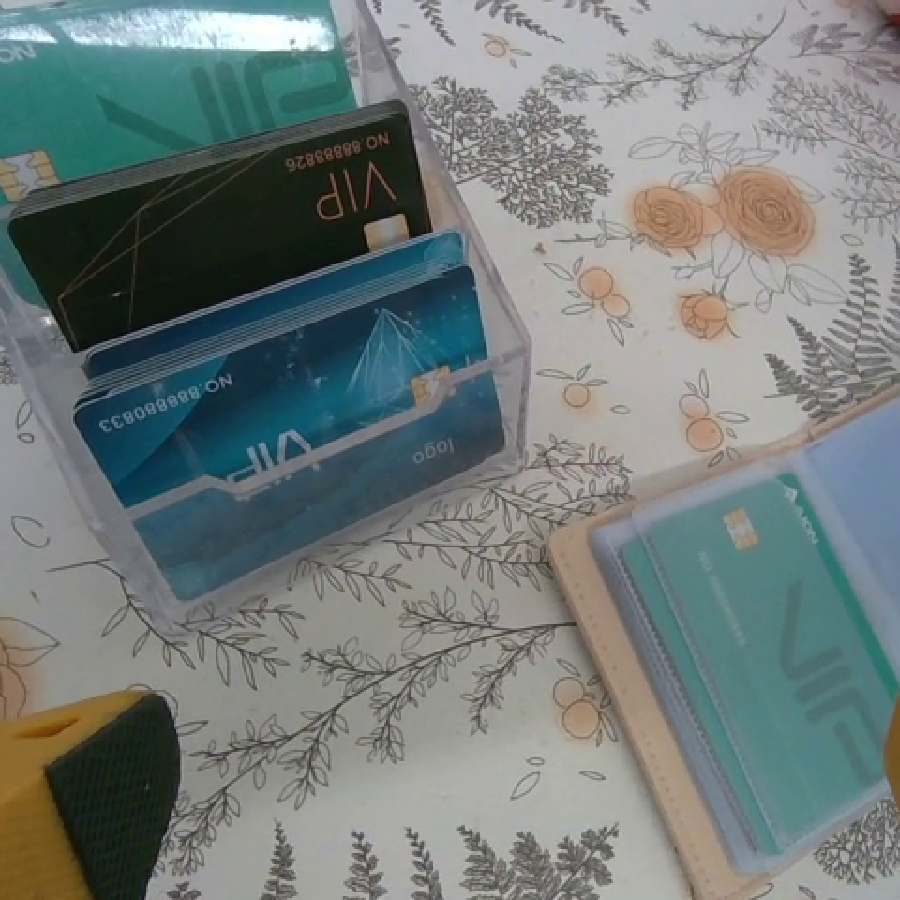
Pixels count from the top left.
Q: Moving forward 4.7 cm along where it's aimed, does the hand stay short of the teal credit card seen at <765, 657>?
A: yes
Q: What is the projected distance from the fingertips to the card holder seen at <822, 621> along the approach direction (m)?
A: 0.10 m
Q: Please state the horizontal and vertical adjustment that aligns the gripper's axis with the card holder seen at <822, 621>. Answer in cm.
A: 9 cm to the right, then 6 cm down
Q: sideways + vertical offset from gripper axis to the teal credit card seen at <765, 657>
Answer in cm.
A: 7 cm to the right, then 7 cm down
